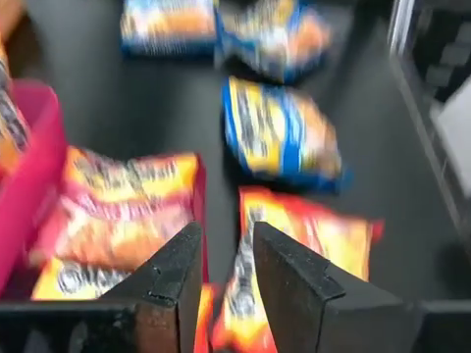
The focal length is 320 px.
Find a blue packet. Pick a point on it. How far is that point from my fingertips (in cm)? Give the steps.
Where the fingertips would meet: at (229, 235), depth ≈ 11.0 cm
Blue packet: at (281, 138), depth ≈ 29.8 cm
Ahead = object depth − fingertip depth = 29.8 − 11.0 = 18.8 cm
Right of the fingertips ≈ 6.6 cm
Down from the fingertips ≈ -5.7 cm
Total distance = √(ahead² + right² + down²) = √(18.8² + 6.6² + (-5.7)²) = 20.7 cm
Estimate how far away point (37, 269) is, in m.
0.261
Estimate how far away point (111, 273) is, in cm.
22.6
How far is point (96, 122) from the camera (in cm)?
35.1
